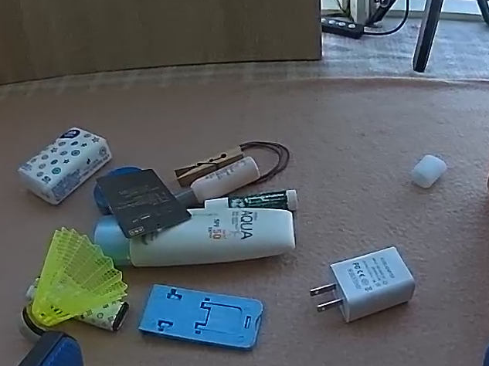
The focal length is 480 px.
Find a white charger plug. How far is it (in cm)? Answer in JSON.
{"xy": [368, 282], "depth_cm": 28.8}
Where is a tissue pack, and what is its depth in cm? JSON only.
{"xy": [62, 165], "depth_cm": 38.4}
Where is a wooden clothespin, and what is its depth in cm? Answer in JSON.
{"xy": [209, 165], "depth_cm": 39.3}
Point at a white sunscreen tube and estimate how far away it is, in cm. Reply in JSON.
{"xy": [223, 240], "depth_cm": 32.0}
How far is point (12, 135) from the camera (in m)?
0.480
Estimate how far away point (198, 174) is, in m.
0.392
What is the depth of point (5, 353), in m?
0.286
